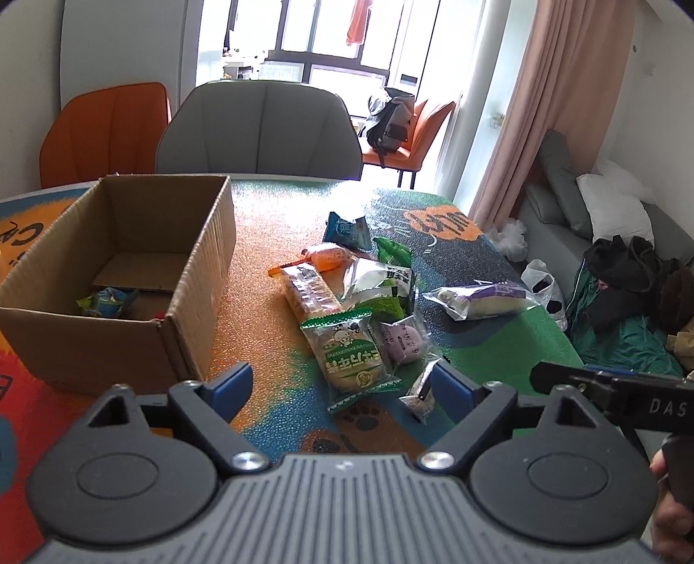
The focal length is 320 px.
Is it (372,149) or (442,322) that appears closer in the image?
(442,322)

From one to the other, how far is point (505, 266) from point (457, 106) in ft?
5.299

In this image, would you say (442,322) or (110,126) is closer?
(442,322)

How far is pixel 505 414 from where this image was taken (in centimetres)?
7.8

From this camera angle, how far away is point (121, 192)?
0.880ft

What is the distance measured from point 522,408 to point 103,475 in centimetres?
10.9

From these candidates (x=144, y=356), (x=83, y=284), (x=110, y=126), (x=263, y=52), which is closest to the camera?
(x=144, y=356)

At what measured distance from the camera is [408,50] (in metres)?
2.376

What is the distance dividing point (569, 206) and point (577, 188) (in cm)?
14.4

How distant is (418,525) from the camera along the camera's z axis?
1.66 inches

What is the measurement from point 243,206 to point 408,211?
26.8cm

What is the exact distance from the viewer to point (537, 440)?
0.061 metres

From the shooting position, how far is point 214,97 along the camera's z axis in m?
0.595

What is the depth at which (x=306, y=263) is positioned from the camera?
339 mm

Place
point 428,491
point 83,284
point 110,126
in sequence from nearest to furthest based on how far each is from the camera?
point 428,491 < point 83,284 < point 110,126

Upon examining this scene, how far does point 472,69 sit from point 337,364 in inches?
74.79

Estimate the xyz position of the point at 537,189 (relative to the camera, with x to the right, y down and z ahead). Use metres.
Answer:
(1.173, -0.615, 1.655)

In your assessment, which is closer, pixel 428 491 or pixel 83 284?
pixel 428 491

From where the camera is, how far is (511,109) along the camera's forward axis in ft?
4.699

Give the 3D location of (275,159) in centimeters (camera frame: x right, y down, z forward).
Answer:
(-16.0, -30.4, 69.3)

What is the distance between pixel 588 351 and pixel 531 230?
0.820 meters

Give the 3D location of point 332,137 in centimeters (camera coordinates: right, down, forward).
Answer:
(-2.8, -34.1, 66.6)

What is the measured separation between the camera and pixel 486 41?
1262 millimetres
